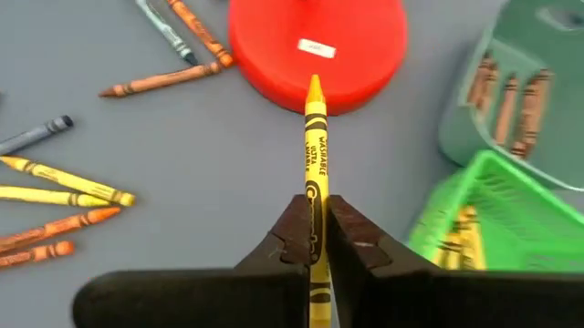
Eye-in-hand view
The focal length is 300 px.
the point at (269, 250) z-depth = 67 millimeters
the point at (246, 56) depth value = 218 millimeters
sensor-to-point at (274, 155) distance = 228 millimeters
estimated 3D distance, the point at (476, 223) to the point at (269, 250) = 220 millimeters
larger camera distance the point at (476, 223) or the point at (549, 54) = the point at (549, 54)
